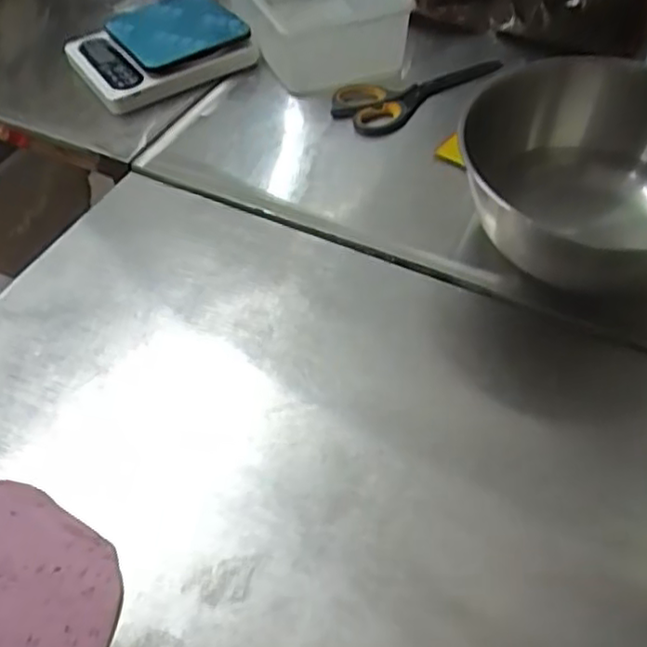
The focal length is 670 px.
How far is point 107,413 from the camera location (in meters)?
0.482

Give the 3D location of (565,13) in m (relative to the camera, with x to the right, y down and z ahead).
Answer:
(0.228, -0.292, 0.634)

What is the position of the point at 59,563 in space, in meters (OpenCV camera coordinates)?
(-0.160, 0.145, 0.407)

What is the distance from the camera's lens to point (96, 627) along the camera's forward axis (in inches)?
15.24

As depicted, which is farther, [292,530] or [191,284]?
[191,284]

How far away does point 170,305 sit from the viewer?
55.1 cm

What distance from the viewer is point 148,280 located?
1.888ft

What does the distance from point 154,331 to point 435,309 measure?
0.218 m

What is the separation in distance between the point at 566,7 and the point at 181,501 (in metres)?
0.556

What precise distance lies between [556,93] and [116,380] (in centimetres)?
39.5

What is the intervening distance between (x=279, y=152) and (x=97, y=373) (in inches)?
9.98

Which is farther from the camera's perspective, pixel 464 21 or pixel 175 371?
pixel 464 21

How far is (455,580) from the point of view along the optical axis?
395mm

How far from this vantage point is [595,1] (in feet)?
2.059

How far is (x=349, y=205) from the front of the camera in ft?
2.108

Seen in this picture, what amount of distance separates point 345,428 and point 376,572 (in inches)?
3.85

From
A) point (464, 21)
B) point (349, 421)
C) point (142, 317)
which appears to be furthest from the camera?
point (464, 21)

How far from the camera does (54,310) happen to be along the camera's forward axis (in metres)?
0.549

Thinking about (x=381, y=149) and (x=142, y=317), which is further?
(x=381, y=149)

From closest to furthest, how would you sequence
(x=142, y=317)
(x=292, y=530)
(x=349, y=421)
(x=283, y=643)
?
(x=283, y=643) → (x=292, y=530) → (x=349, y=421) → (x=142, y=317)

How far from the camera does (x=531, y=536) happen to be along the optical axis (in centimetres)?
41.6

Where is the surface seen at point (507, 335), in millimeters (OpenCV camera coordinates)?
(135, 9, 495)

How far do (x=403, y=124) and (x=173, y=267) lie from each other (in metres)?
0.252
